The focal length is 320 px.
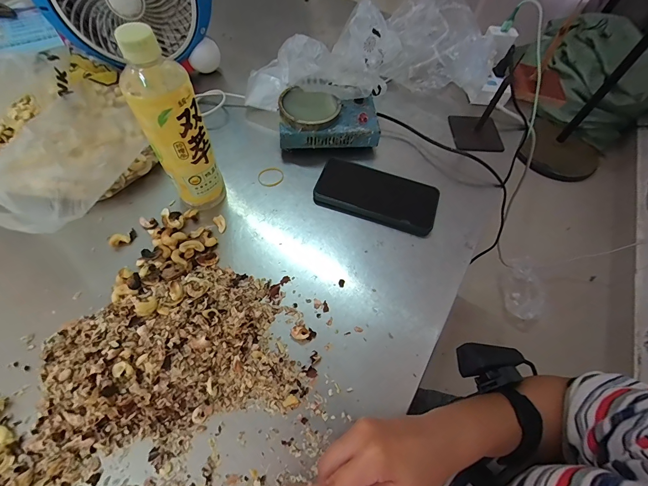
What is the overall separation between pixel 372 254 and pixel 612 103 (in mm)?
2359

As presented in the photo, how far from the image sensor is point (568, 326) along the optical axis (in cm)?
122.5

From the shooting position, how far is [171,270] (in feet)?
1.172

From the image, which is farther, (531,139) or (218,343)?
(531,139)

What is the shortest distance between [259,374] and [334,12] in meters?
0.794

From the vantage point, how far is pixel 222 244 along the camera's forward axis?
16.21 inches

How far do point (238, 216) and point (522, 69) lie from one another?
0.629 metres

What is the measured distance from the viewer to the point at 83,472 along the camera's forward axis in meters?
0.284

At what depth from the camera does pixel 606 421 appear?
0.263 m

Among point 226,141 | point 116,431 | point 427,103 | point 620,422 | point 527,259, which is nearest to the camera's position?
point 620,422

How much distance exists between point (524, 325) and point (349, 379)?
43.07 inches

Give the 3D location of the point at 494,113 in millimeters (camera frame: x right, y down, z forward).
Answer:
(319, -243, 594)

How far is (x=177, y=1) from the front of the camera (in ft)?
1.579

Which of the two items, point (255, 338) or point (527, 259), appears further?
point (527, 259)

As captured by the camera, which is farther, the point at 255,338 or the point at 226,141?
the point at 226,141

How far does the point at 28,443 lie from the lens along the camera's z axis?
0.952 ft

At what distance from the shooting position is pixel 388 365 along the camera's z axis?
34.7 cm

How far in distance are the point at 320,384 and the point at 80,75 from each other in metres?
0.522

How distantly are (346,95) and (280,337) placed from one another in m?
0.374

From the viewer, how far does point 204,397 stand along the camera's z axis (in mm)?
315

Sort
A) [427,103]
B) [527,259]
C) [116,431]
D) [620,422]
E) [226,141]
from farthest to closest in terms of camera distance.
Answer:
[527,259] → [427,103] → [226,141] → [116,431] → [620,422]

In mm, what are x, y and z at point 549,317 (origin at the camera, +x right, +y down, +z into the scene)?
(872, 286, 1224)

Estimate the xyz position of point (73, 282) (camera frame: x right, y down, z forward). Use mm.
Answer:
(-301, 47, 381)
